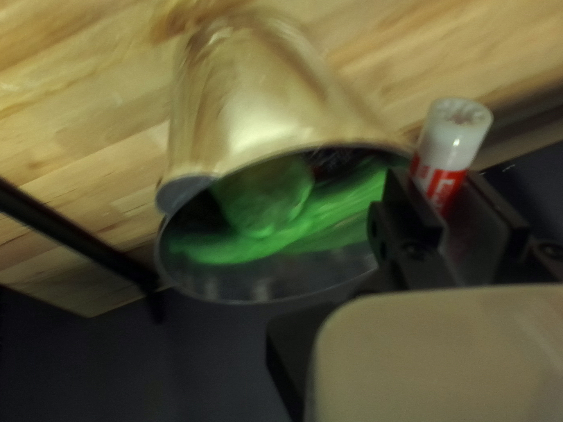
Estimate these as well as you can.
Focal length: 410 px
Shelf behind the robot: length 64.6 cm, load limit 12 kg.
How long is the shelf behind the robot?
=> The shelf is 64.6 cm long.
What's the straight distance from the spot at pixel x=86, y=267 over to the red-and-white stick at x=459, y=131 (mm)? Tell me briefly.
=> approx 528 millimeters
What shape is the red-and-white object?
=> It is a cylinder.
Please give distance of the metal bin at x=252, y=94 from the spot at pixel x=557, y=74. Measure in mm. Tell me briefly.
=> Roughly 400 millimeters in a straight line.
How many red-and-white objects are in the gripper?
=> one
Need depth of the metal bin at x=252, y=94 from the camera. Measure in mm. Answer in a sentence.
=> That's 221 millimeters.
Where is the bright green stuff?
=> inside the metal bin
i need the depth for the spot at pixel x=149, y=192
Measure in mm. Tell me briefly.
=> Around 450 millimeters.
